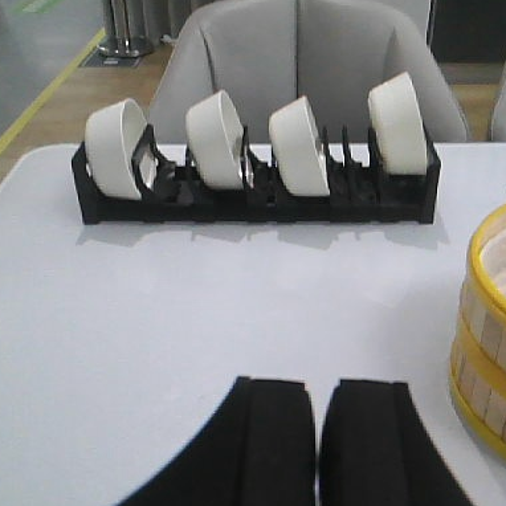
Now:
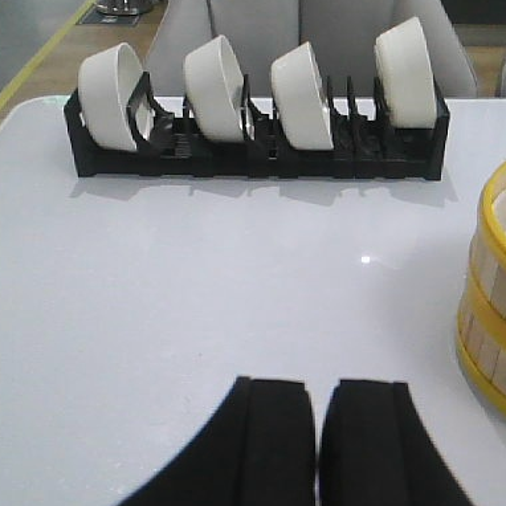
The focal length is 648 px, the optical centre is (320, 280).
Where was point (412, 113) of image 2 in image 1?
[404, 161]
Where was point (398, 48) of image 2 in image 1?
[389, 102]
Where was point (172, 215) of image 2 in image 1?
[175, 260]
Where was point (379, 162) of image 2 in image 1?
[374, 206]
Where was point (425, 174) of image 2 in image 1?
[418, 217]
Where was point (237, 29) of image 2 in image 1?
[237, 79]
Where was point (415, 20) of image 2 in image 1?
[405, 75]
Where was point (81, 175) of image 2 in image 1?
[87, 223]
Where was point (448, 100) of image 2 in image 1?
[438, 145]
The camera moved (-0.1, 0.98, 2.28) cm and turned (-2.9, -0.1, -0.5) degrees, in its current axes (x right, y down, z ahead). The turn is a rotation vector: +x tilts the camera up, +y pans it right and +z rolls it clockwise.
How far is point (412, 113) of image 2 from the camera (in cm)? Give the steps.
Same point in image 1: (404, 161)
Lens distortion: small
With the camera's turn undone = (404, 161) rotated by (2.9, 0.1, 0.5) degrees = (407, 127)
Parallax in y = 127 - 113 = 14 px
Pixels from centre = 127 - 280 = -153 px
Depth = (focal length × move down - pixels from centre × move ahead) / parallax = (648 × 0.98 - (-153) × 2.28) / 14 = (635.04 - (-348.84)) / 14 = 983.88 / 14 = 70.3 cm
